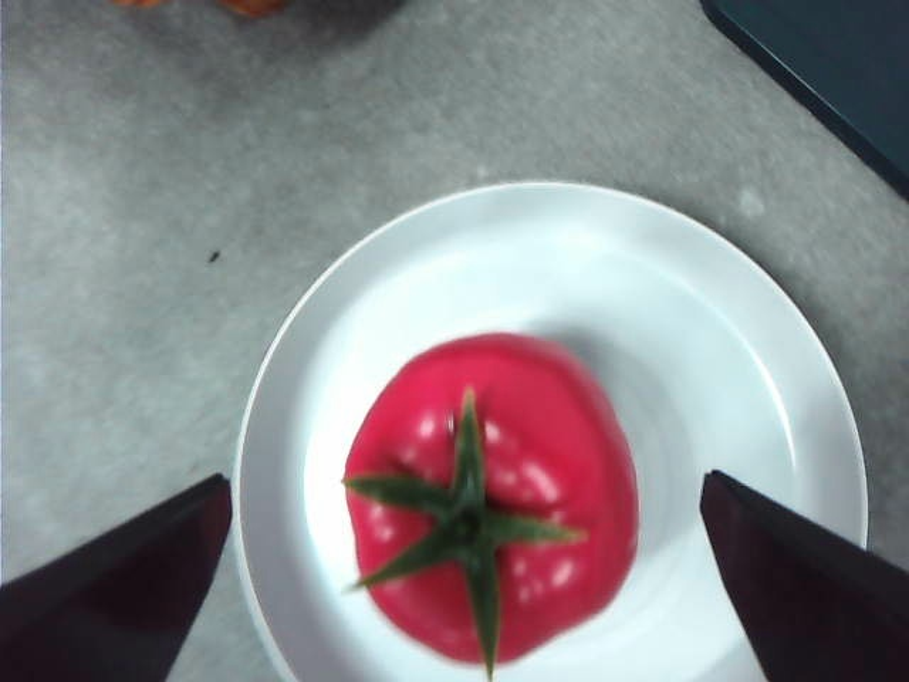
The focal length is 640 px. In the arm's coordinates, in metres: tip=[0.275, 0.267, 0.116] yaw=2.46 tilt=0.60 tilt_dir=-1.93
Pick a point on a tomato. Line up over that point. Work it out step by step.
Tomato: pixel (493, 498)
Spot straight below the gripper: (486, 489)
Error right in the image ≈ 0.000 m
Error up in the image ≈ -0.002 m
Image right, in the arm's axes = (cos(yaw), sin(yaw)) = (cos(2.46), sin(2.46)) = (-0.777, 0.630)
Image up, in the arm's axes = (-sin(yaw), cos(yaw)) = (-0.630, -0.777)
Move = error right × image right + error up × image up = 0.000 × (-0.777, 0.630) + (-0.002) × (-0.630, -0.777) = (0.001, 0.002) m
Target = tip + move = (0.275, 0.267) + (0.001, 0.002) = (0.276, 0.269) m
Distance to move = √(0.001² + 0.002²) = 0.002 m
Lined up before moving (within 0.02 m)? 0.002 < 0.02, so yes
